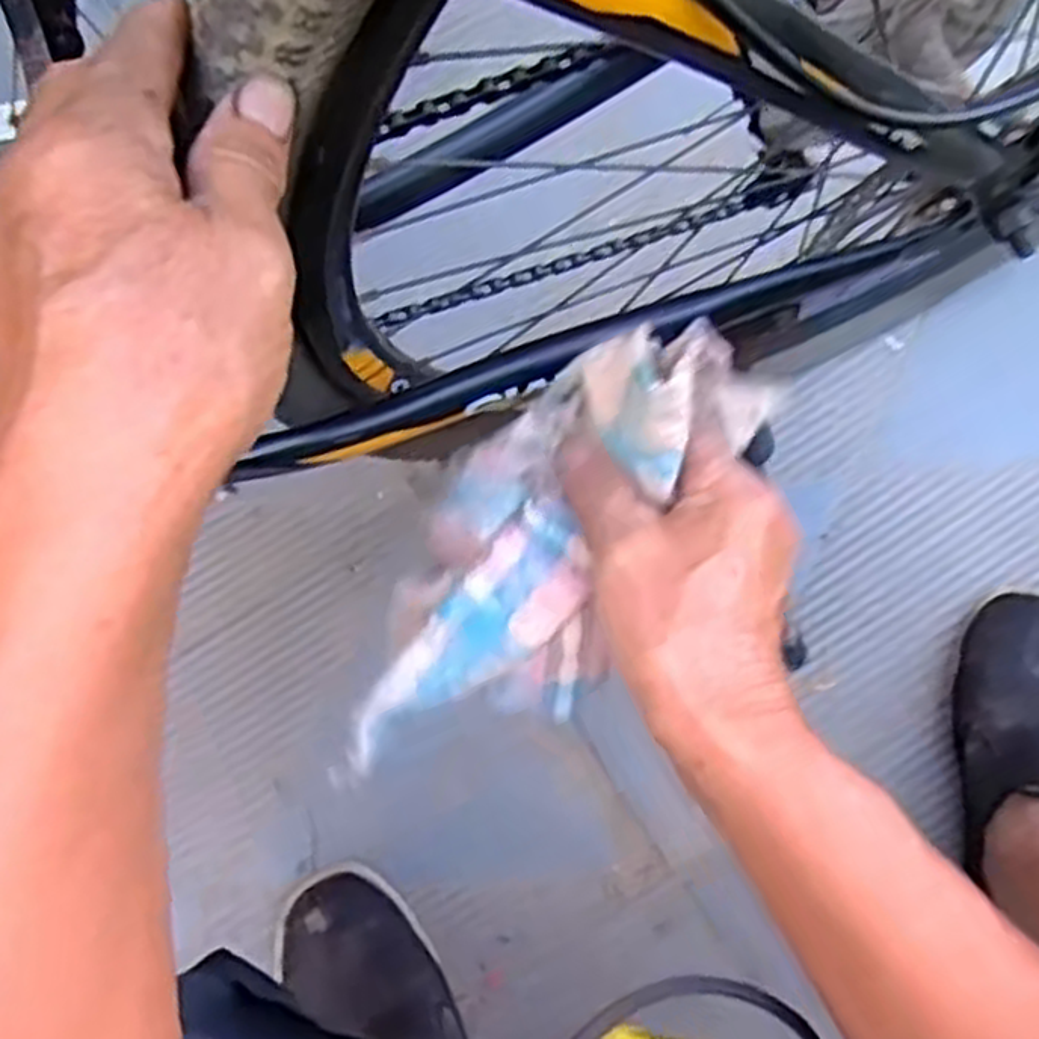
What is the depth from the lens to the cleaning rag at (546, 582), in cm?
38.5
